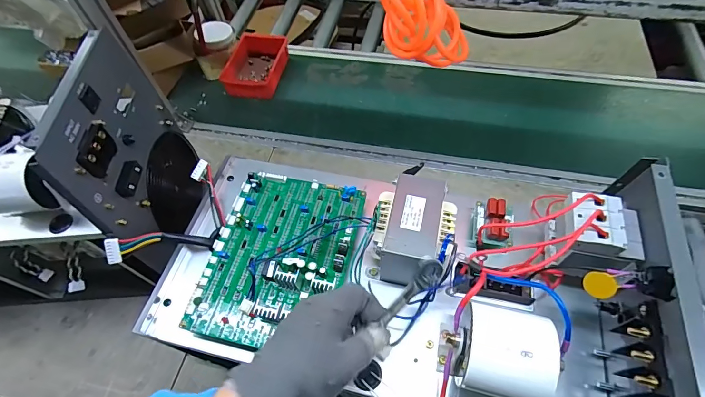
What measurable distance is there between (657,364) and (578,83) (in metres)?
0.840

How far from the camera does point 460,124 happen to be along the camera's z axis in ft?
2.840

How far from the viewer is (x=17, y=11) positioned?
0.847m

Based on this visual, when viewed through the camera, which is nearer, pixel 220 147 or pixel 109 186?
pixel 109 186

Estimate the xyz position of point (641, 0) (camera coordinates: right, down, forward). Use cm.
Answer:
(38.2, -26.2, 48.6)

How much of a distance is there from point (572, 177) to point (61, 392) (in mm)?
1019

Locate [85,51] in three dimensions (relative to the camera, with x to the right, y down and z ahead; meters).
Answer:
(-0.333, -0.183, 0.458)

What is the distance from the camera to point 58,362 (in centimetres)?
64.0

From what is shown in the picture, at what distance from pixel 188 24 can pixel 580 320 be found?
1.045 meters

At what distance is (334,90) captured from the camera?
3.095ft

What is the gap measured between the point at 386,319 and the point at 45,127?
0.407m

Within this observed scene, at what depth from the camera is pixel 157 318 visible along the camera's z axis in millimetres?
421

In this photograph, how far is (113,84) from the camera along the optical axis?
1.650ft

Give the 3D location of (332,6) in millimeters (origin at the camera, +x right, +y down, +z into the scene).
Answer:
(-59, -576, 1105)

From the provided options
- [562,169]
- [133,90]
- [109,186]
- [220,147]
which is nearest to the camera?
[109,186]

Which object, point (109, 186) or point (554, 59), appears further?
point (554, 59)

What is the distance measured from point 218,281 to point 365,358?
0.694 ft

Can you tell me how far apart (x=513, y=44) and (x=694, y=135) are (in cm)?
46.5

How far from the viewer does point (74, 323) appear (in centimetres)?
67.2

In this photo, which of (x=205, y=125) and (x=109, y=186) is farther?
(x=205, y=125)

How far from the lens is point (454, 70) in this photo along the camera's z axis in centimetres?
93.8

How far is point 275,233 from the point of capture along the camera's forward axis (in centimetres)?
44.9

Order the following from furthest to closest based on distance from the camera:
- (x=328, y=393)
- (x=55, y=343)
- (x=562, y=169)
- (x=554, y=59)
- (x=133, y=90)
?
(x=554, y=59)
(x=562, y=169)
(x=55, y=343)
(x=133, y=90)
(x=328, y=393)
